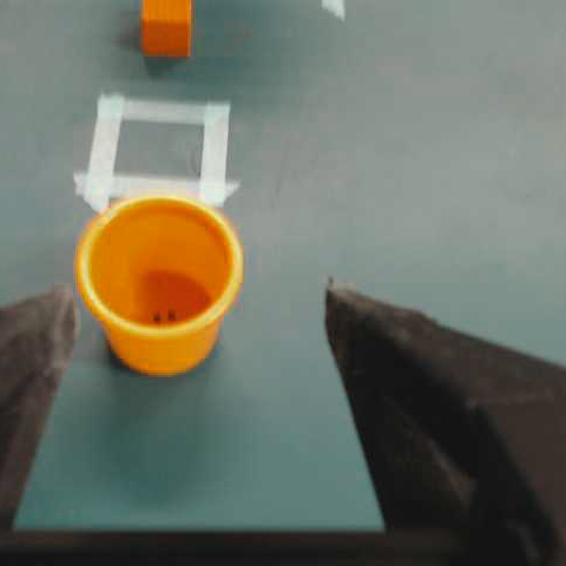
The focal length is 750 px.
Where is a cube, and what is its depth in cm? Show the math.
Pixel: (165, 25)
Endpoints: (140, 28), (191, 28)
Size in the image = 191 - 140 = 51 px
Actual size ≈ 2.6 cm
Depth = focal length * actual size / size in the image = 750 * 2.6 / 51 = 38.2 cm
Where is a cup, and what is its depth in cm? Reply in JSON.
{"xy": [160, 281], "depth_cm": 31.5}
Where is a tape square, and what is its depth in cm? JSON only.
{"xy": [158, 151], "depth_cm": 36.6}
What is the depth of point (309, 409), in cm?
29.7
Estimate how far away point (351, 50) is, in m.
0.409
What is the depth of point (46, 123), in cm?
37.4
